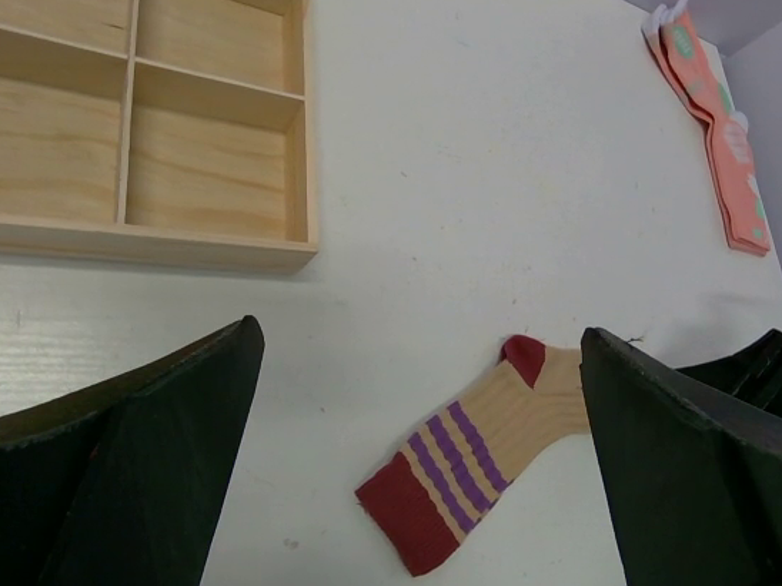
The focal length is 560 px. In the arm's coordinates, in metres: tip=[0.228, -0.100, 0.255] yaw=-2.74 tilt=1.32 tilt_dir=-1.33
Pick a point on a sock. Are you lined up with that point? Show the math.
Sock: at (454, 466)
Going straight down, the gripper lands at: (218, 426)
Error right in the image ≈ 0.171 m
Error up in the image ≈ -0.016 m
Image right, in the arm's axes = (cos(yaw), sin(yaw)) = (cos(-2.74), sin(-2.74)) = (-0.920, -0.391)
Image up, in the arm's axes = (-sin(yaw), cos(yaw)) = (0.391, -0.920)
Move = error right × image right + error up × image up = 0.171 × (-0.920, -0.391) + (-0.016) × (0.391, -0.920) = (-0.164, -0.052) m
New position = tip + move = (0.228, -0.100) + (-0.164, -0.052) = (0.064, -0.152) m
Distance to move = √((-0.164)² + (-0.052)²) = 0.172 m
Lined up (within 0.02 m)? 0.172 ≥ 0.02, so no
